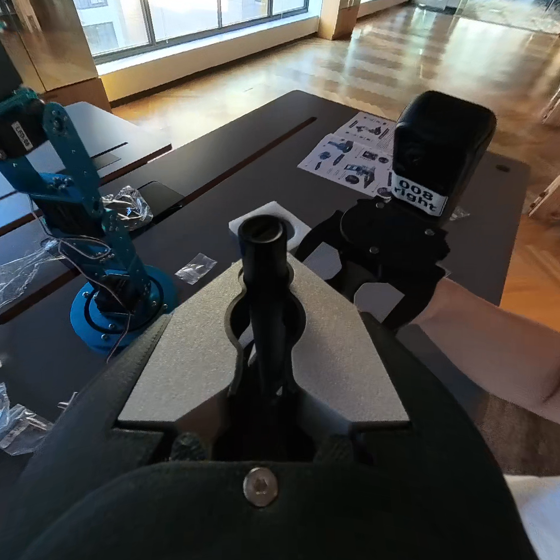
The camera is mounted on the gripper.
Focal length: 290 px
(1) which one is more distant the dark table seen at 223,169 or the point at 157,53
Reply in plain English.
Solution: The point at 157,53 is deeper.
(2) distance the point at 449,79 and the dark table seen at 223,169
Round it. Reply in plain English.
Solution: It comes to 5.5 metres.
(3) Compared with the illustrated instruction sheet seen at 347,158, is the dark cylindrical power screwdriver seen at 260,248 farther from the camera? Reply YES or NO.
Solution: NO
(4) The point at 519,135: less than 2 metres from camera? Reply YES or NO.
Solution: NO
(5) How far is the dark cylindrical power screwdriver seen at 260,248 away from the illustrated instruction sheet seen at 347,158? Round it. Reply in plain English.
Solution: Roughly 0.7 metres.
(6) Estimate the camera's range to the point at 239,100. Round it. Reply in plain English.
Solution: Depth: 3.5 metres.
